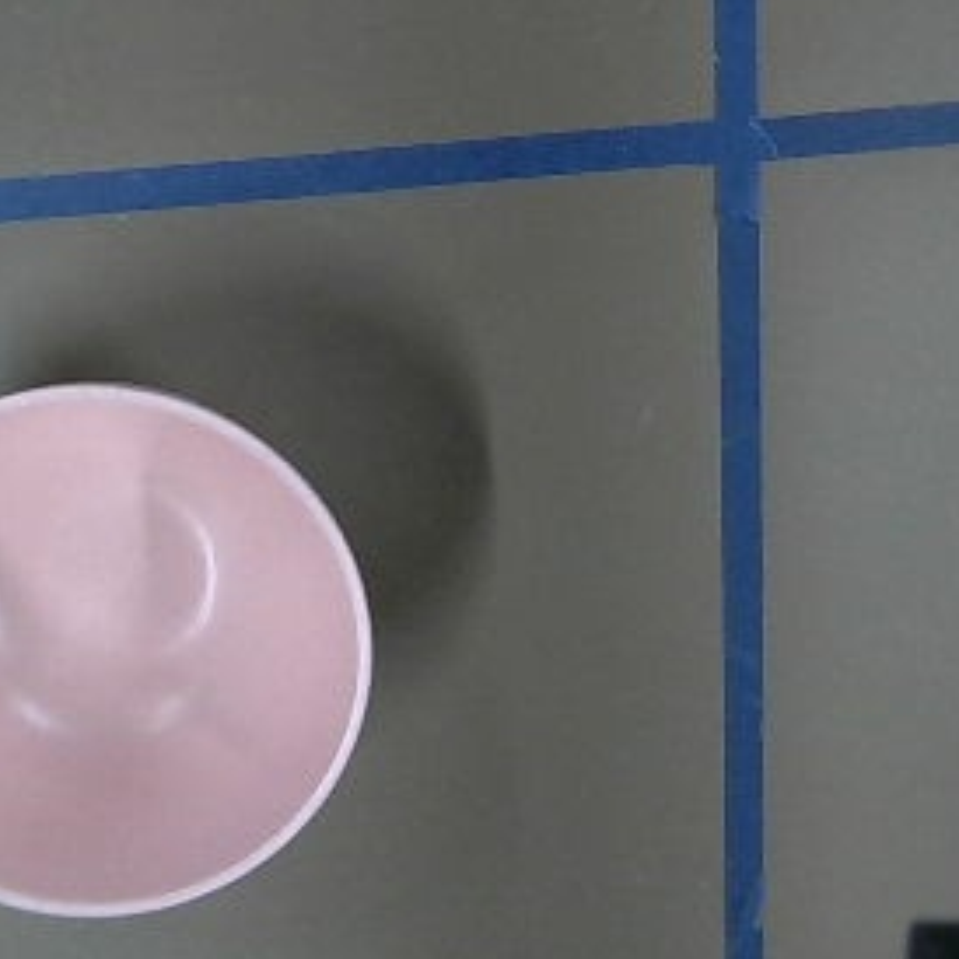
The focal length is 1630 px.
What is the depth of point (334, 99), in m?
0.370
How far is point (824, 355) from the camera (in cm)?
38.6
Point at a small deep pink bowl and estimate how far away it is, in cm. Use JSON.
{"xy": [89, 642], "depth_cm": 39.5}
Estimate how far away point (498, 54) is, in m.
0.368
